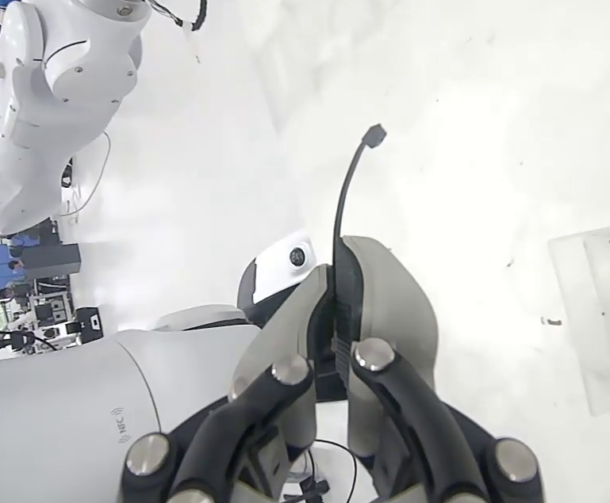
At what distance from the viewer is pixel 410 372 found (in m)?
0.081

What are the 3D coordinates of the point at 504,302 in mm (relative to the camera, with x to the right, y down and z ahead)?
(135, 33, 240)

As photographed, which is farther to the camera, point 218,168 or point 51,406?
point 218,168

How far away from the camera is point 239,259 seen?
80.23 inches

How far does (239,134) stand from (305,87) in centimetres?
164.9

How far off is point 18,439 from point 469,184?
0.465 metres

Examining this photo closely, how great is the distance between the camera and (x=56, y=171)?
1.507ft

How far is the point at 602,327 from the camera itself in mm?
196

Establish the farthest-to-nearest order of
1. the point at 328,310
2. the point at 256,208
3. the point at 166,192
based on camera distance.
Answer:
the point at 166,192
the point at 256,208
the point at 328,310

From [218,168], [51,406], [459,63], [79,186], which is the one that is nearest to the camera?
[459,63]

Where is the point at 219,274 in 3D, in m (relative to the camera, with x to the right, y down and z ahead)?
(-0.457, 0.132, 2.248)

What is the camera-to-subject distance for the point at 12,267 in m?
4.375

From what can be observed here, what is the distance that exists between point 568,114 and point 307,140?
23.4cm

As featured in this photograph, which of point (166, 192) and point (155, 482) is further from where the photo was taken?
point (166, 192)

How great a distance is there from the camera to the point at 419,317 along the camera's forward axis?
98mm

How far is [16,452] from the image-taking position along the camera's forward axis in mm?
354

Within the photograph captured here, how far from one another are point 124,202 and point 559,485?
3.758m

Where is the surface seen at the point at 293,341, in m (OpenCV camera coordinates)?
(-0.001, 0.023, 0.095)

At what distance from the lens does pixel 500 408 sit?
249 millimetres

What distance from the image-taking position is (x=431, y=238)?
0.919ft

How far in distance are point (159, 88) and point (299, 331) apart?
296.4cm

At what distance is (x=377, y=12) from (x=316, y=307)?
288 millimetres

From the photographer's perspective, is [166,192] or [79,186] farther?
[79,186]
